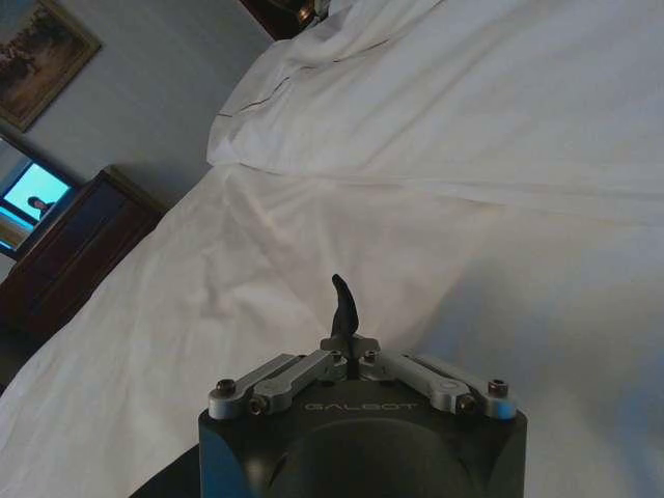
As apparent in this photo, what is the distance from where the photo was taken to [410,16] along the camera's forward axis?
0.455 m

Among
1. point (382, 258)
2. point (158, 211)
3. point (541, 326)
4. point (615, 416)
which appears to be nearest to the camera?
point (615, 416)

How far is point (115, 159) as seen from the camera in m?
2.960

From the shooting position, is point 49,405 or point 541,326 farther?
point 49,405

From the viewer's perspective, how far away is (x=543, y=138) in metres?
0.220

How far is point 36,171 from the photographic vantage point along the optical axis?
277.3 cm

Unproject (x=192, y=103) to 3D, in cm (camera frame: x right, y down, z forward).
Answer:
(-101.8, -113.1, 305.9)

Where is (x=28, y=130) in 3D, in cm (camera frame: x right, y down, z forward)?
(-201.4, -82.8, 271.8)

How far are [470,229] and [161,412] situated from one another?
14.74 inches

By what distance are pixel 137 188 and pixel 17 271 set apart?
3.026 ft

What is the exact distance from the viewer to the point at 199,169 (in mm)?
3202

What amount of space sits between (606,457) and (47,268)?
302.9cm

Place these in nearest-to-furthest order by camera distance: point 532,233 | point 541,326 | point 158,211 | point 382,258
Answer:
point 541,326
point 532,233
point 382,258
point 158,211

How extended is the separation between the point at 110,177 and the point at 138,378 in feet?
7.854

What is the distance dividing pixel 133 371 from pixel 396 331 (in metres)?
0.439

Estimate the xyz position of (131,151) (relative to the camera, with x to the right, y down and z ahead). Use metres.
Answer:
(-1.447, -0.745, 2.987)

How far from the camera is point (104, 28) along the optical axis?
2731 mm

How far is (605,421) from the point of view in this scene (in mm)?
163

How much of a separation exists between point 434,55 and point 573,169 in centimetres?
17.7

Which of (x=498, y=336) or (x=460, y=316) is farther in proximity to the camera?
(x=460, y=316)

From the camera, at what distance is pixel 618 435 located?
0.158 meters

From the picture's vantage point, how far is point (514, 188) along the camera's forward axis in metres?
0.241

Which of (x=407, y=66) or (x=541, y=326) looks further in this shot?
(x=407, y=66)
